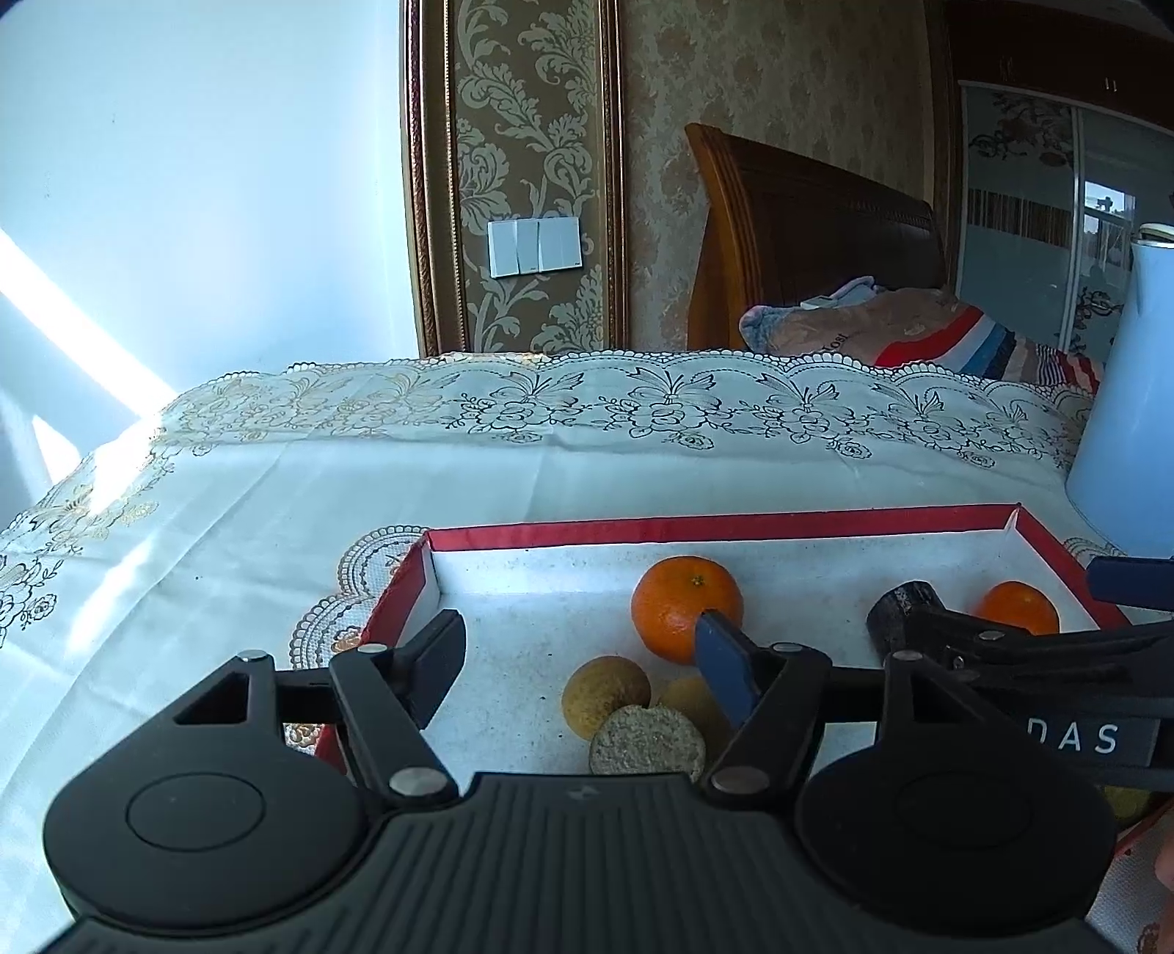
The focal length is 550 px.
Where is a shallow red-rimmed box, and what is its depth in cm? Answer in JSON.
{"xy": [540, 594], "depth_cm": 23.9}
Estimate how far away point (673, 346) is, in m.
1.185
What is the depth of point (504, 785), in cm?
5.9
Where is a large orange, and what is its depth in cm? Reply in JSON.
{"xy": [679, 588], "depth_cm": 19.8}
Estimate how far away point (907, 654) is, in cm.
8.9
